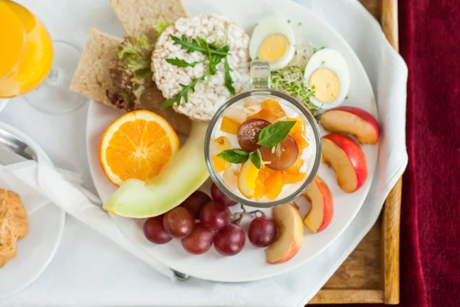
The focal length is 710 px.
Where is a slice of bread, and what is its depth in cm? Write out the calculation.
Position in the image: (102, 80)
Edge pixels: (82, 54), (189, 130)
Size in pixels = sqrt((189 - 82)^2 + (130 - 54)^2) = 131 px
Real size ≈ 12.2 cm
Depth = focal length * real size / size in pixels = 710 * 12.2 / 131 = 66.1 cm
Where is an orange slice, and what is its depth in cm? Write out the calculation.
Position in the image: (136, 146)
Edge pixels: (102, 167), (170, 126)
Size in pixels = sqrt((170 - 102)^2 + (167 - 126)^2) = 79 px
Real size ≈ 7.2 cm
Depth = focal length * real size / size in pixels = 710 * 7.2 / 79 = 64.7 cm
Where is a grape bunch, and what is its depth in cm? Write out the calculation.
Position in the image: (209, 225)
Edge pixels: (145, 222), (275, 229)
Size in pixels = sqrt((275 - 145)^2 + (229 - 222)^2) = 130 px
Real size ≈ 11.8 cm
Depth = focal length * real size / size in pixels = 710 * 11.8 / 130 = 64.4 cm
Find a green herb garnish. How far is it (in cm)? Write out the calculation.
Position in the image: (212, 64)
Edge pixels: (168, 106), (225, 38)
Size in pixels = sqrt((225 - 168)^2 + (106 - 38)^2) = 89 px
Real size ≈ 8.0 cm
Depth = focal length * real size / size in pixels = 710 * 8.0 / 89 = 63.8 cm
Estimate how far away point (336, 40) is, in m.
0.653
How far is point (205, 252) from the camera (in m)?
0.656
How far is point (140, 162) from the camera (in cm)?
64.0
